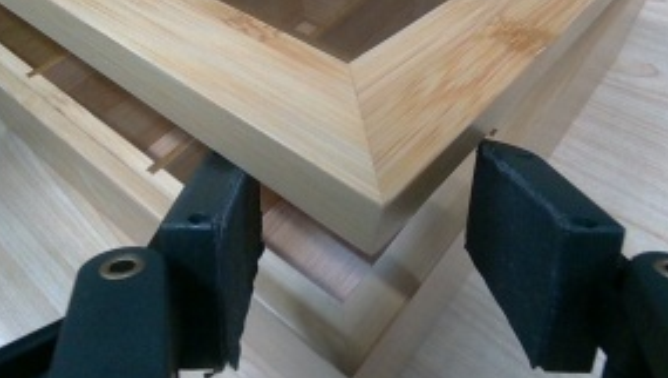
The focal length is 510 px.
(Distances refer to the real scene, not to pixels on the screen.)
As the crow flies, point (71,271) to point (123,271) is 6.7 in.
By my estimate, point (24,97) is 6.6 in from the camera.
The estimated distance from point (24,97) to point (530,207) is 6.5 in.
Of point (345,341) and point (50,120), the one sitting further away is point (50,120).
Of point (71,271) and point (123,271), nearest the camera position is point (123,271).
